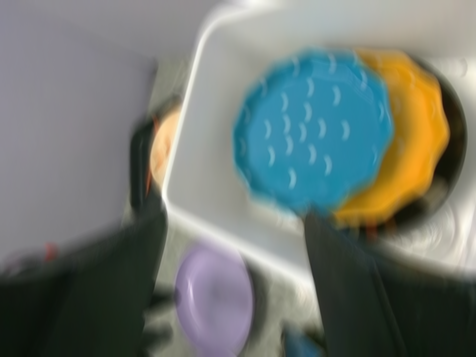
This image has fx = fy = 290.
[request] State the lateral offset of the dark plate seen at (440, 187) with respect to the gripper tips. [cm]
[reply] 19.5 cm right
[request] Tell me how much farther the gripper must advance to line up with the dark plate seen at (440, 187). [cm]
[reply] 9.2 cm
